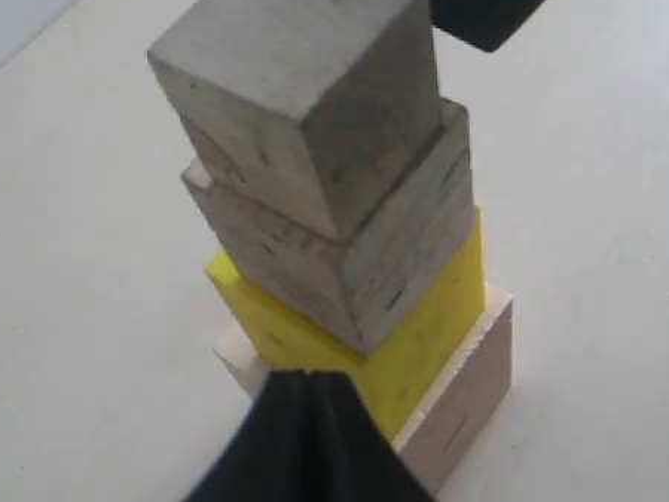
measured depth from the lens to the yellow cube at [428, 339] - 0.225 metres
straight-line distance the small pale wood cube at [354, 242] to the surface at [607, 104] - 0.296 metres
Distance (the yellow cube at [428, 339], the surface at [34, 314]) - 0.258 metres
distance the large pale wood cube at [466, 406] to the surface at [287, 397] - 0.188 metres
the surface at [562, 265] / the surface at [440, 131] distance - 0.213 metres
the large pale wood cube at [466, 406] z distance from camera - 0.280 metres
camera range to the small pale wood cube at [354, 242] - 0.157 metres
